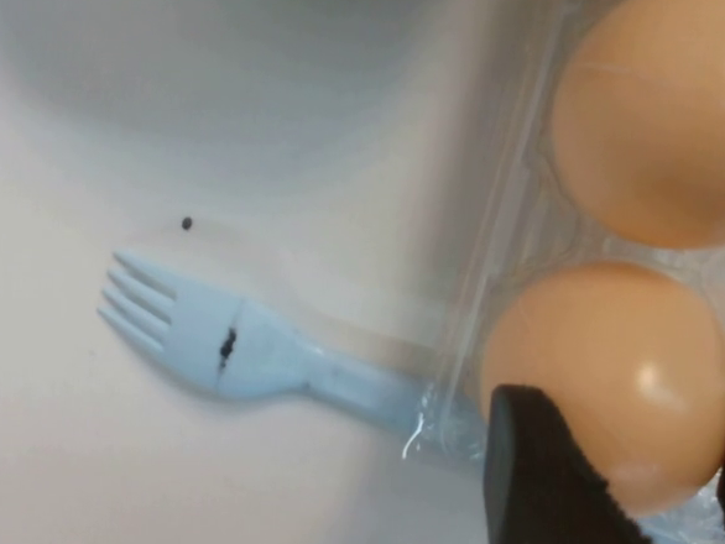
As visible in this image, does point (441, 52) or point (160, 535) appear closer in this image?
point (441, 52)

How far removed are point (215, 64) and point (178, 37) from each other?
0.44 inches

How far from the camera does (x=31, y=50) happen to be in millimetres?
192

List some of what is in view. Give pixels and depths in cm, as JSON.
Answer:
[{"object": "egg", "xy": [605, 377], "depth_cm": 11.4}]

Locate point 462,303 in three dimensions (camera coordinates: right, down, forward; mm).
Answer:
(24, 8, 180)

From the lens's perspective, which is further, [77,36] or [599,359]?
[77,36]

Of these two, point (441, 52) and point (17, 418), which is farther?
point (17, 418)

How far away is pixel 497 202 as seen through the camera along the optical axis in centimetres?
17.4

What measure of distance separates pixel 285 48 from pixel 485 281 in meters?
0.072

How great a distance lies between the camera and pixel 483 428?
0.181 meters

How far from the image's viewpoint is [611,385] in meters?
0.114

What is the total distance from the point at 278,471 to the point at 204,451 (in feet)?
0.070

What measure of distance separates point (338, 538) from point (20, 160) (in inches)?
5.13

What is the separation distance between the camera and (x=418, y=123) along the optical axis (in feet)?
0.572

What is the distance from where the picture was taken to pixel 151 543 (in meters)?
0.213

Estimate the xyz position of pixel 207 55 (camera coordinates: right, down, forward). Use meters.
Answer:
(-0.037, -0.052, 0.182)

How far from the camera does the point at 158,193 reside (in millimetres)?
192

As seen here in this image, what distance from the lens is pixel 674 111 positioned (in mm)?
108
